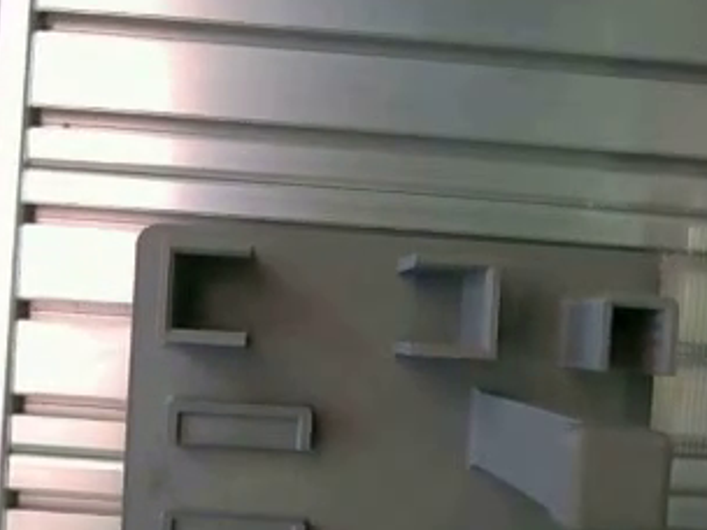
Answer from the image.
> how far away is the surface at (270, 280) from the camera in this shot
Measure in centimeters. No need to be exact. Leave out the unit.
38
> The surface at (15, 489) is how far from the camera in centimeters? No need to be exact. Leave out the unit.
37
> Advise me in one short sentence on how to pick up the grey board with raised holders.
Grip it by its flat outer edge and avoid pulling on the raised walls.
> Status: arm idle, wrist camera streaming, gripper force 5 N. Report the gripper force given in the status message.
5 N
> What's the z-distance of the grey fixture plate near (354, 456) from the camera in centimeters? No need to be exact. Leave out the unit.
38
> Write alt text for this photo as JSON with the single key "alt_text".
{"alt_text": "A grey board with raised rectangular holders on a shiny, grooved metal surface, seen from above."}
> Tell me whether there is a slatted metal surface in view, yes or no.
Yes, there is.
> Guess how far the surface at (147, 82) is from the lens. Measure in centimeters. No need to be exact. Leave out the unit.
39
